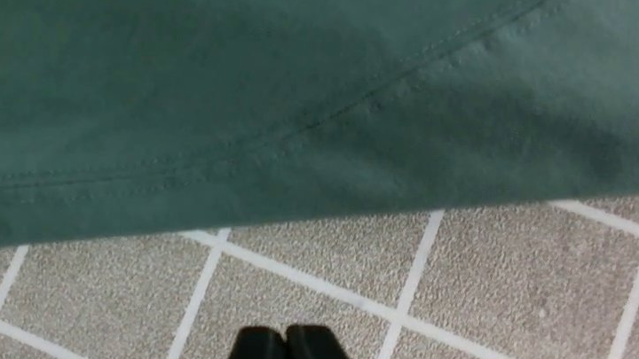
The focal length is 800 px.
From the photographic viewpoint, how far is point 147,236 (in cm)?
20.8

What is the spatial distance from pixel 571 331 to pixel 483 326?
0.065 ft

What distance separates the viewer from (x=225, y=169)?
0.202 metres

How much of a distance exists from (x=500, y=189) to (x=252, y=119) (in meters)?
0.063

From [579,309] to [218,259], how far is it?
0.289 feet

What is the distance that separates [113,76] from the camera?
0.690 ft

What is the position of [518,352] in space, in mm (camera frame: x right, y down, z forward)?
(47, 41, 195)

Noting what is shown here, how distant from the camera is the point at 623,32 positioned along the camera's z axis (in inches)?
8.00

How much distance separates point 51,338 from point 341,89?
98 mm

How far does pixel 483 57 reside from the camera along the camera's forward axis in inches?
7.95

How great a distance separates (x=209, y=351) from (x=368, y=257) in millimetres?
46

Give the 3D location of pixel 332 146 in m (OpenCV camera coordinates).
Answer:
(0.003, -0.008, 0.200)

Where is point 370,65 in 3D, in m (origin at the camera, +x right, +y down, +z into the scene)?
(0.013, -0.029, 0.203)

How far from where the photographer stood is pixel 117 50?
21.3cm

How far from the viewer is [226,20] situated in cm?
21.2

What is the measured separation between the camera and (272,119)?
20.3 cm

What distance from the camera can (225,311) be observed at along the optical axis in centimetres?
20.2

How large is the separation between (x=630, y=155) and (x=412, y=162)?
0.050m
